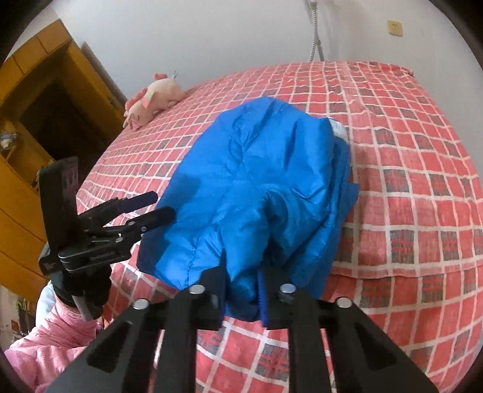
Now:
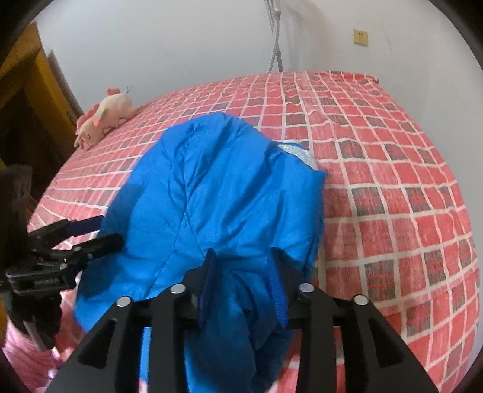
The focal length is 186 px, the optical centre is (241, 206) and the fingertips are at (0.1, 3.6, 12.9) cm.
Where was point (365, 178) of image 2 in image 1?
[395, 162]
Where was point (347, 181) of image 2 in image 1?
[380, 163]
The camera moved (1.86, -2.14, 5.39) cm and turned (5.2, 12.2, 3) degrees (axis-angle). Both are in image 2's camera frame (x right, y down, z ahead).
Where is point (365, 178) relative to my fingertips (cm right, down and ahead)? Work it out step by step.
Match in image 1: (395, 162)
Lens distortion: too large to triangulate
Estimated depth ≈ 21.7 cm
Right of the camera ≈ 17.5 cm
Down from the camera ≈ -4.0 cm
Offset = (right, down, depth) - fingertips = (17.5, -4.0, 21.7) - (0.1, 3.6, 12.9) = (17.4, -7.6, 8.8) cm
Between the fingers? no
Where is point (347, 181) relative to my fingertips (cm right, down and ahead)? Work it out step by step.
Match in image 1: (380, 163)
Lens distortion: too large to triangulate
Estimated depth ≈ 22.2 cm
Right of the camera ≈ 14.5 cm
Down from the camera ≈ -3.4 cm
Offset = (right, down, depth) - fingertips = (14.5, -3.4, 22.2) - (0.1, 3.6, 12.9) = (14.4, -7.0, 9.3) cm
Between the fingers? no
